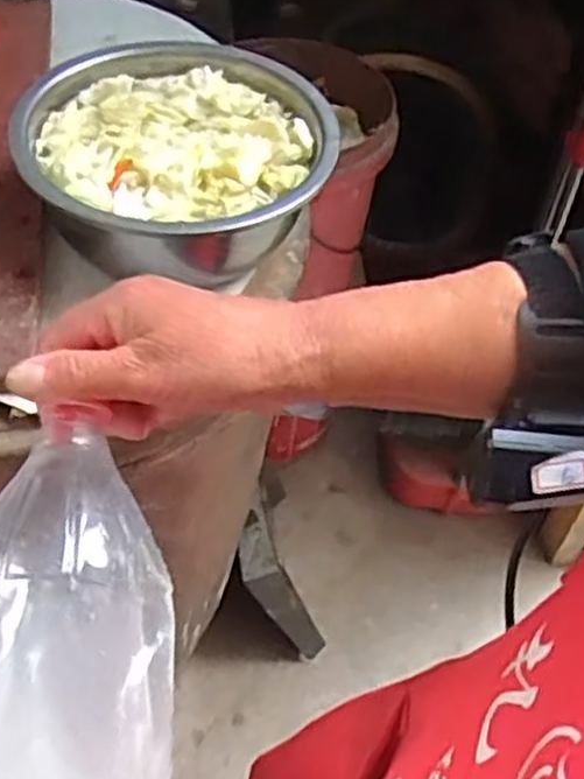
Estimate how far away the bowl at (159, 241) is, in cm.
62.3
